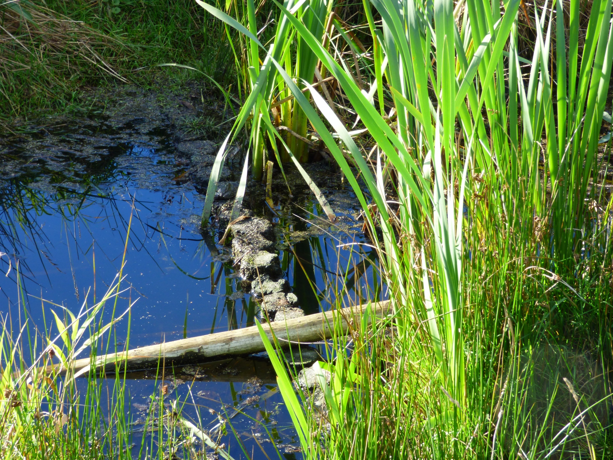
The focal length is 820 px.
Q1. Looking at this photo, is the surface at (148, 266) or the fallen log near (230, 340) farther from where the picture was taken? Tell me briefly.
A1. The surface at (148, 266) is further away.

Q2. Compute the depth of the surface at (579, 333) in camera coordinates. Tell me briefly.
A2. Somewhere near 2.66 m.

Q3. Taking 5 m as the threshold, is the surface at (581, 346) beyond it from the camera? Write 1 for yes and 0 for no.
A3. 0

